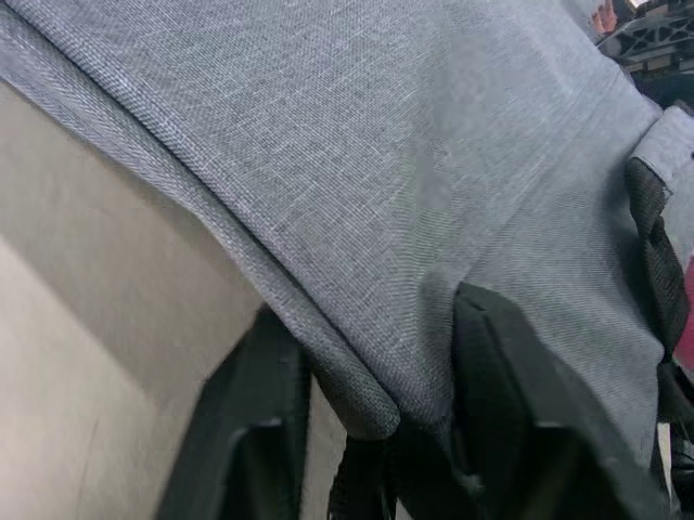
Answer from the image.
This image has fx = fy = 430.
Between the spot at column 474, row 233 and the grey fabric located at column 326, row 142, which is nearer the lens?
That's the grey fabric located at column 326, row 142.
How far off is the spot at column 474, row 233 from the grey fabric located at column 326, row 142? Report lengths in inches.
My estimate is 1.7in.
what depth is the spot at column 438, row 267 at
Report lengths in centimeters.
Depth: 8.9cm.
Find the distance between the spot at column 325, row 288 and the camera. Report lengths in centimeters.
The camera is 7.2cm from the spot at column 325, row 288.
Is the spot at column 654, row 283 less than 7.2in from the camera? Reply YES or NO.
YES.
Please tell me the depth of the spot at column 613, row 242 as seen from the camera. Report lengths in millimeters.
Maybe 128mm.
